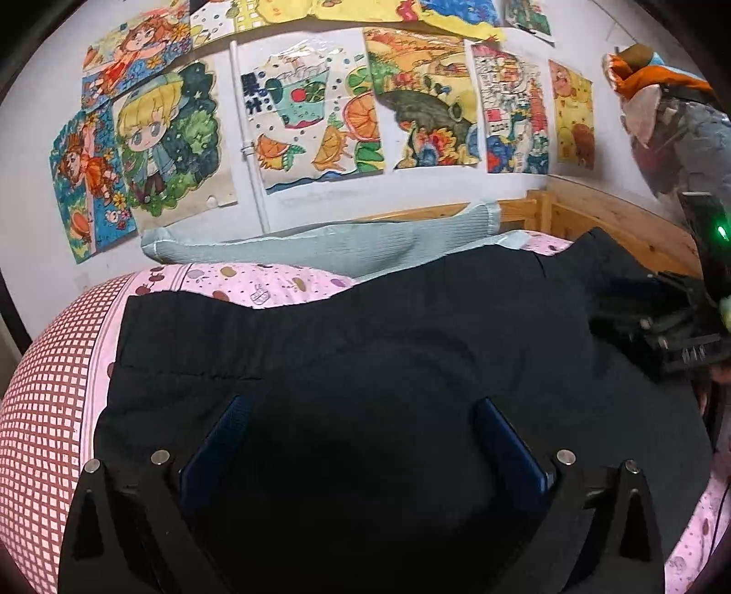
**Let me know the depth of the point at (347, 246).**
Roughly 479 mm.

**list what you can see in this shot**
A large black cloth or garment on a bed with pink printed bedding, a pale blue-grey fabric item behind it, a wooden bed frame, colorful drawings on the wall, a bundle of stuff at upper right, and gripper parts at the edges.

**depth from camera for the point at (504, 155)**
Roughly 578 mm.

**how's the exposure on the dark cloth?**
Very dark, little detail visible

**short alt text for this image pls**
Black fabric on a bed, seen from a gripper camera

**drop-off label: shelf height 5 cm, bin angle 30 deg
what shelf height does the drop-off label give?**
The label gives a shelf height of 5 cm.

